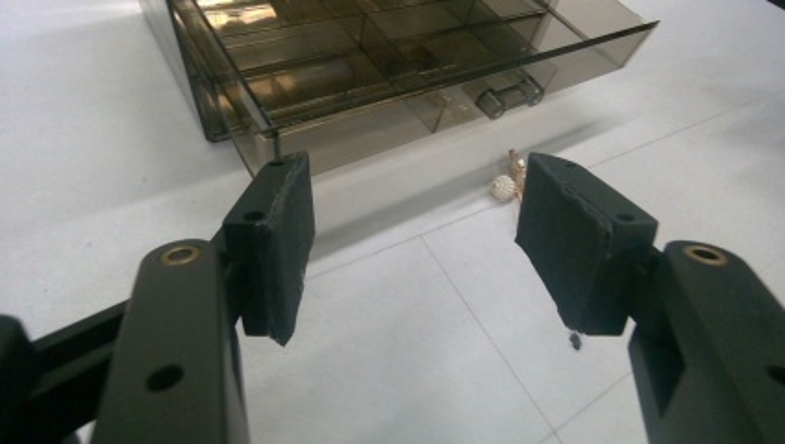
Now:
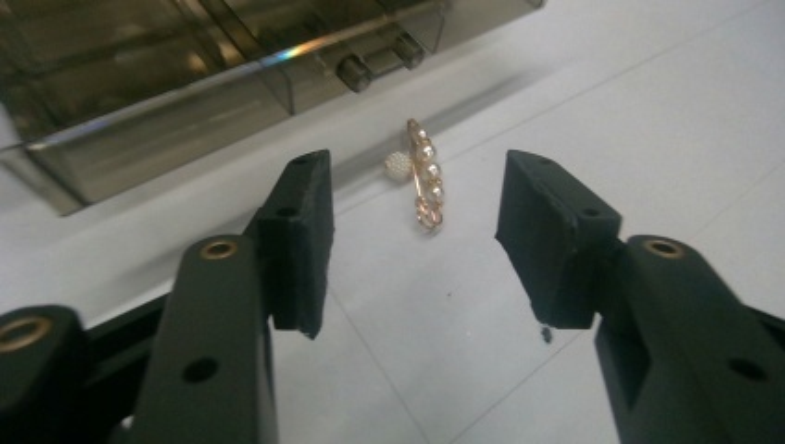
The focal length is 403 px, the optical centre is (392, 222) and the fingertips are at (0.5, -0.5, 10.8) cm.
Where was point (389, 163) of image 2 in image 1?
[498, 184]
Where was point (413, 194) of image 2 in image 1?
[513, 212]
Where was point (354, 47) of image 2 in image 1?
[491, 82]
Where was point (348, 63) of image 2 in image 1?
[489, 95]
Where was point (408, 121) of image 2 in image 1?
[509, 150]
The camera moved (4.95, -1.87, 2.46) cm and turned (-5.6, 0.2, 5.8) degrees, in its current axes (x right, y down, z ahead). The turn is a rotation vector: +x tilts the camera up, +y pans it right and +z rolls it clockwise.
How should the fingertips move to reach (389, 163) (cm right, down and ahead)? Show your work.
In image 1: (498, 184)
Lens distortion: small
Without the rotation = (498, 184) rotated by (5.6, -0.2, -5.8) degrees = (492, 133)
Shift in x = 492 - 389 = 103 px
Pixels from centre = 492 - 392 = 100 px
Depth = (focal length · move right - pixels from centre · move ahead) / shift = (403 · 4.95 - 100 · 2.46) / 103 = (1994.85 - 246) / 103 = 1748.85 / 103 = 17.0 cm
Right of the camera = (x - centre x) · depth / focal length = (389 - 392) · 17.0 / 403 = -0.1 cm
Down from the camera = (y - centre y) · depth / focal length = (163 - 222) · 17.0 / 403 = -2.5 cm
From the fingertips = (right, down, depth) - fingertips = (-0.1, -2.5, 17.0) - (0.5, -0.5, 10.8) = (-0.6, -2.0, 6.2) cm
If I closed now, would that point be between the fingertips? no
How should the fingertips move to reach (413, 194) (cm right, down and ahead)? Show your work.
In image 1: (513, 212)
Lens distortion: small
Without the rotation = (513, 212) rotated by (5.6, -0.2, -5.8) degrees = (509, 160)
Shift in x = 509 - 413 = 96 px
Pixels from centre = 509 - 392 = 117 px
Depth = (focal length · move right - pixels from centre · move ahead) / shift = (403 · 4.95 - 117 · 2.46) / 96 = (1994.85 - 287.82) / 96 = 1707.03 / 96 = 17.8 cm
Right of the camera = (x - centre x) · depth / focal length = (413 - 392) · 17.8 / 403 = 0.9 cm
Down from the camera = (y - centre y) · depth / focal length = (194 - 222) · 17.8 / 403 = -1.2 cm
From the fingertips = (right, down, depth) - fingertips = (0.9, -1.2, 17.8) - (0.5, -0.5, 10.8) = (0.4, -0.7, 7.0) cm
If I closed now, would that point be between the fingertips? no
